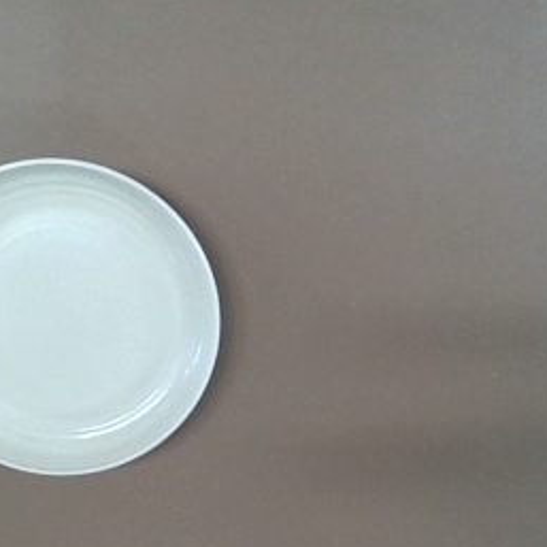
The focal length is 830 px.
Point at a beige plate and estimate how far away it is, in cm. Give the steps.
Location: (56, 316)
Endpoints: (56, 160), (56, 475)
Apparent span = 475 - 160 = 315 px
Real span ≈ 19.9 cm
Distance = focal length · real span / apparent span = 830 · 19.9 / 315 = 52.4 cm
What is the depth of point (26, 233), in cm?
51.0
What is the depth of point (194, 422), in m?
0.550
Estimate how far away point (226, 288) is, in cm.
52.8
